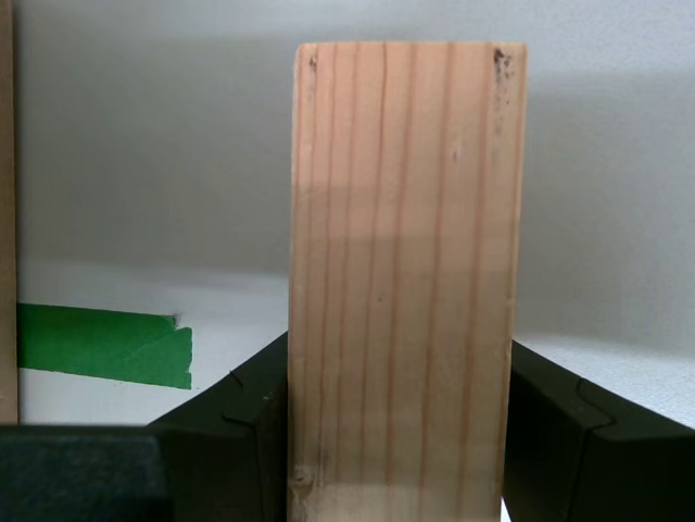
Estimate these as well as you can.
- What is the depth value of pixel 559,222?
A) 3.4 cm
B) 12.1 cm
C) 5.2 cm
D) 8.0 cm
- B
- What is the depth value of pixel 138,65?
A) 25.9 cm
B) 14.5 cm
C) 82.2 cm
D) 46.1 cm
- B
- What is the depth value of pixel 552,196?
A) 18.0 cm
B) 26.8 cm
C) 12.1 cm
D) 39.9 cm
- C
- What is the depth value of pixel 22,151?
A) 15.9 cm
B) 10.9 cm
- A
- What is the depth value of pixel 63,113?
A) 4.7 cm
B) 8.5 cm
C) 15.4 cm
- C
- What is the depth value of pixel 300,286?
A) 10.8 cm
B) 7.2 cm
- B
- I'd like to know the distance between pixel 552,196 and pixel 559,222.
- 0.8 cm.
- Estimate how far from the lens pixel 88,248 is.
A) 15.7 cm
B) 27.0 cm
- A
